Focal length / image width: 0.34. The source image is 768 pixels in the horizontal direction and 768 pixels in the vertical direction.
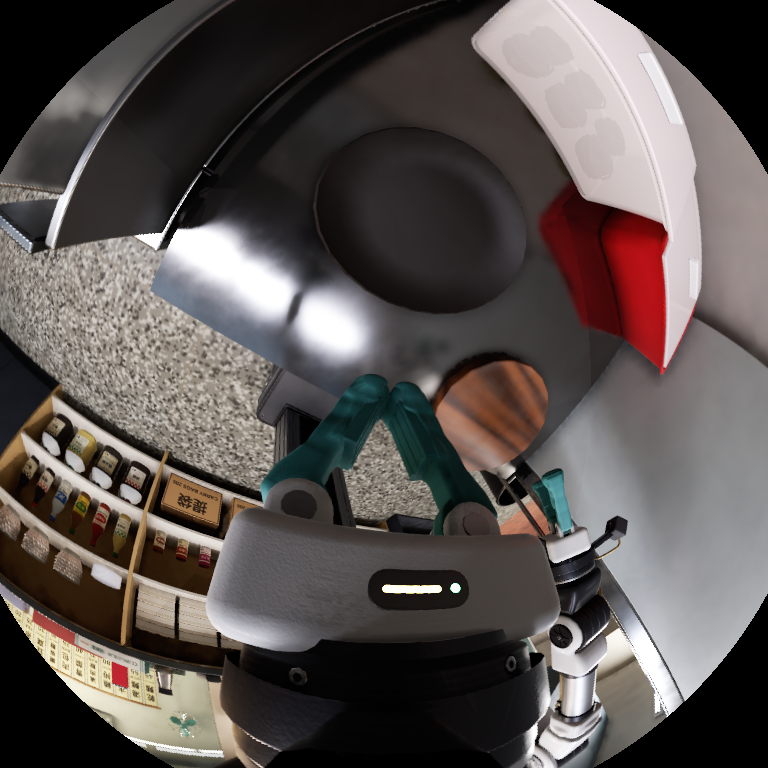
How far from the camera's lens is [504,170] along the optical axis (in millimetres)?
216

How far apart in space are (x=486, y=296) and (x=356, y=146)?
207mm

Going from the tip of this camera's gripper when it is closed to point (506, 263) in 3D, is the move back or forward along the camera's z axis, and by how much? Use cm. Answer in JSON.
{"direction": "forward", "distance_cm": 14.0}

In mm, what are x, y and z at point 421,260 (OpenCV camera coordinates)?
(38, -125, 246)

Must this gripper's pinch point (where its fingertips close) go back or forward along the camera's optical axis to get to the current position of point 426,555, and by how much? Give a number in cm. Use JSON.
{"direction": "back", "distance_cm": 8.1}

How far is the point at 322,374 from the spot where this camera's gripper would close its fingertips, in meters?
0.189

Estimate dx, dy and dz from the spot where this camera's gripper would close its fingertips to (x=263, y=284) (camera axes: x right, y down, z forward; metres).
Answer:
(-0.119, -0.103, 0.104)

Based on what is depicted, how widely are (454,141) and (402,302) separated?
0.587 feet

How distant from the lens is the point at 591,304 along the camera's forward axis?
0.362m

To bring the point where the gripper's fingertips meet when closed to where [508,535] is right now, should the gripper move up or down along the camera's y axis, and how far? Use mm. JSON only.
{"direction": "down", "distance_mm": 31}

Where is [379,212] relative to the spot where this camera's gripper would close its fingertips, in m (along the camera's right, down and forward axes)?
(-0.005, -0.165, 0.087)

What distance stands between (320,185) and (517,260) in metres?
0.226

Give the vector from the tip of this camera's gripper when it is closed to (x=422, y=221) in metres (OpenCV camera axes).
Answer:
(0.037, -0.166, 0.101)

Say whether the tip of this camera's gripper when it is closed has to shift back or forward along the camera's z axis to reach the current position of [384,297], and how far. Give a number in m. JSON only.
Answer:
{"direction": "forward", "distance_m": 0.118}

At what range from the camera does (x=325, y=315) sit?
0.263 meters

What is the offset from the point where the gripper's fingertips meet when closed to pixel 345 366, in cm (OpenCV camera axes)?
(-4.5, -2.6, 17.7)

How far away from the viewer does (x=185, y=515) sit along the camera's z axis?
983mm

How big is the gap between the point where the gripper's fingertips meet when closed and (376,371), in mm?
194

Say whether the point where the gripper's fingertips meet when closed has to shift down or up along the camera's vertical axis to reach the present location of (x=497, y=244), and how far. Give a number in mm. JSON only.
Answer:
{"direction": "up", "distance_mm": 165}

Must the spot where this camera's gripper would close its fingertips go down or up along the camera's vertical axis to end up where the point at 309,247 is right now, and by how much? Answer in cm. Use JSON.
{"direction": "up", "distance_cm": 13.6}
